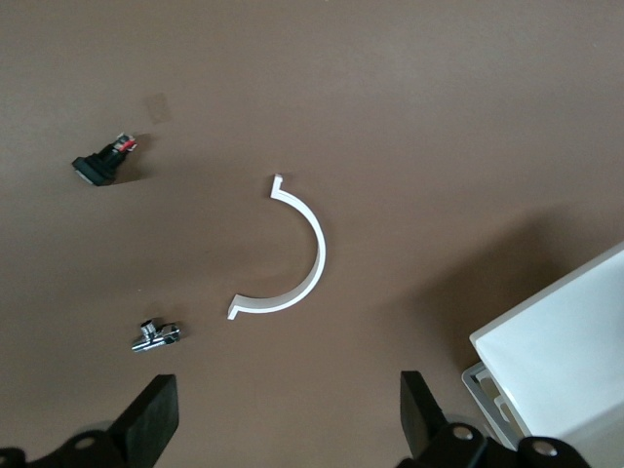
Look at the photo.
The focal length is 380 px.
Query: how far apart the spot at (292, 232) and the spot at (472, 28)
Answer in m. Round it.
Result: 0.31 metres.
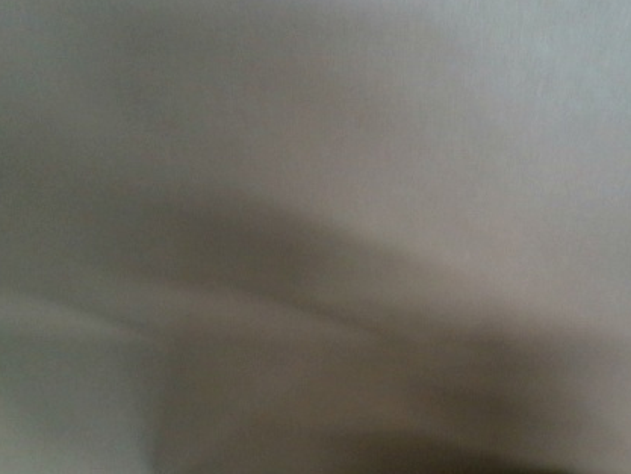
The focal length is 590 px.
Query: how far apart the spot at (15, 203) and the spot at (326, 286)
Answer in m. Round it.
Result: 0.13 metres.
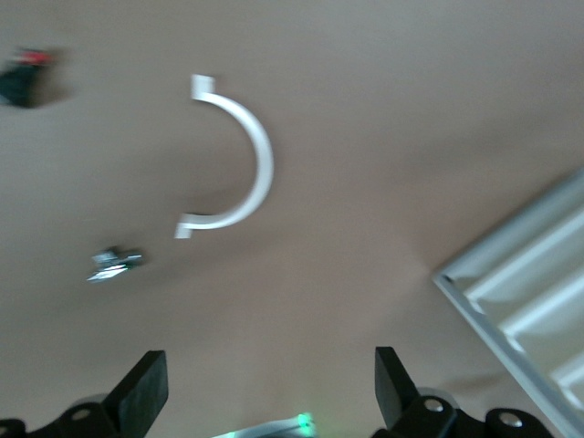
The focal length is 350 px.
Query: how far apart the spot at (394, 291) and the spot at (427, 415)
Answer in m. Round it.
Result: 0.45 metres.
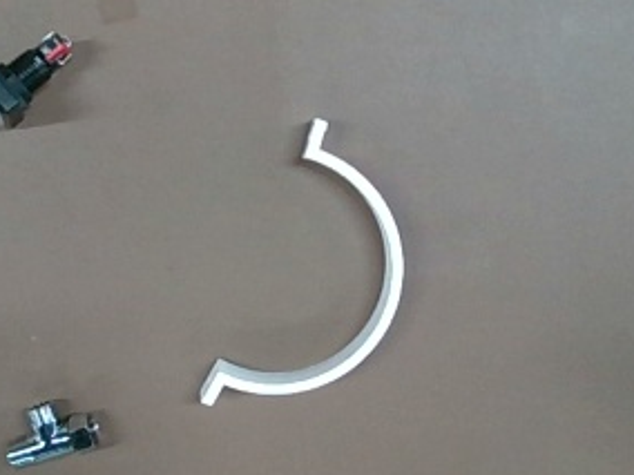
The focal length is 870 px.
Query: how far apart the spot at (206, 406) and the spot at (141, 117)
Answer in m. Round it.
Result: 0.19 metres.
